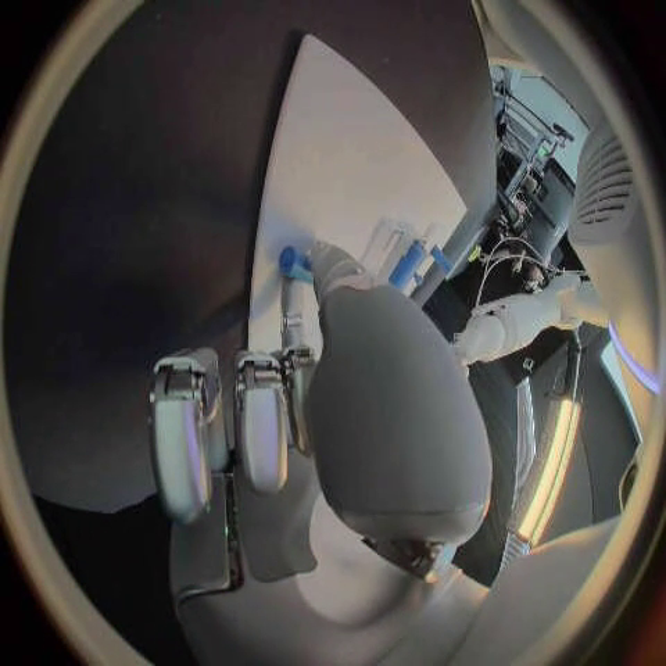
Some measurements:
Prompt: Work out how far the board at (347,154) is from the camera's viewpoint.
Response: The board at (347,154) sits about 87 millimeters away.

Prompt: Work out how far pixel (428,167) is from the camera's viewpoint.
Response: Pixel (428,167) sits about 133 millimeters away.

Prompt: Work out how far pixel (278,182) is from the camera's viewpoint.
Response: Pixel (278,182) sits about 77 millimeters away.

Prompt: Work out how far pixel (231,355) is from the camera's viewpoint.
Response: Pixel (231,355) sits about 143 millimeters away.

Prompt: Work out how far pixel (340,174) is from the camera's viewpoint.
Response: Pixel (340,174) sits about 94 millimeters away.

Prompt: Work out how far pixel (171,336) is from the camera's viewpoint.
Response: Pixel (171,336) sits about 90 millimeters away.

